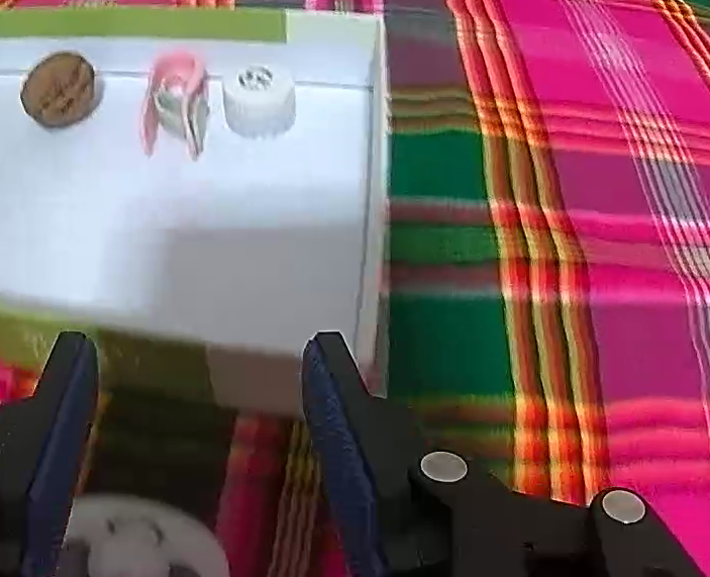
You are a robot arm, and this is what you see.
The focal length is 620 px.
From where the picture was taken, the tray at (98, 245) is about 0.192 m away.
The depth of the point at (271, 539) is 0.146 m.
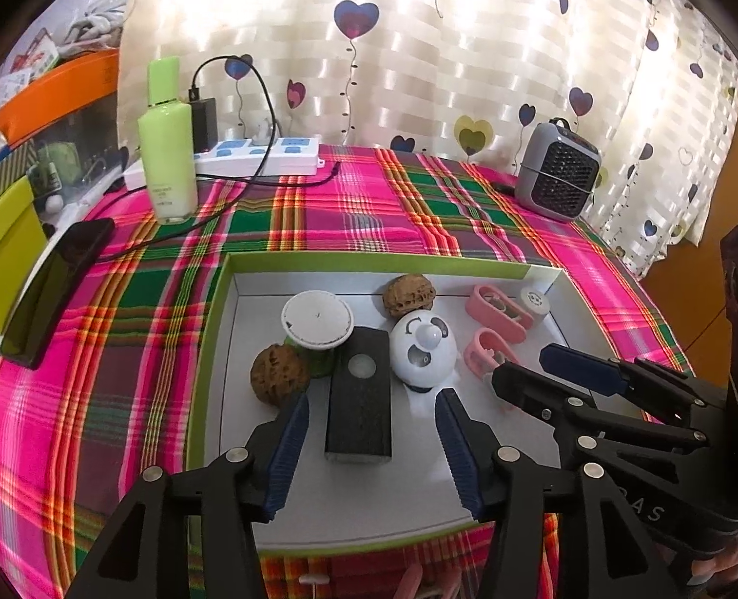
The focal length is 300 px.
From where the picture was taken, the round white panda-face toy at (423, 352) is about 0.149 m away.
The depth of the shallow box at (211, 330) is 0.124 m.
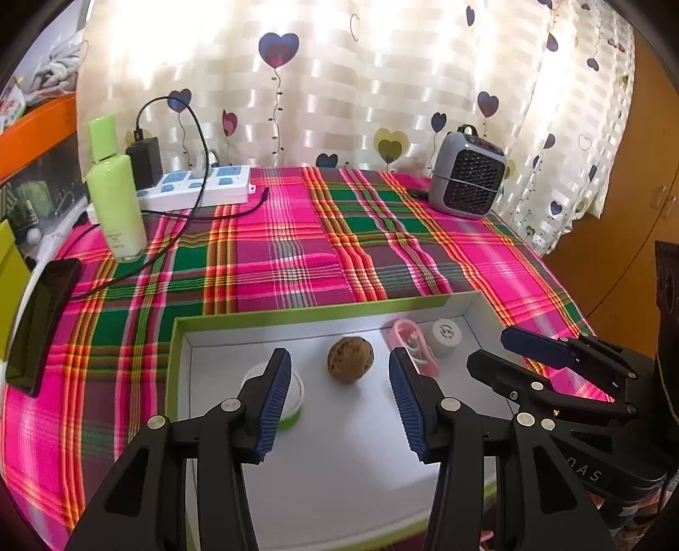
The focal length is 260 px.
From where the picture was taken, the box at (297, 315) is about 0.166 m away.
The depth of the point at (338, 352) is 0.160 m.
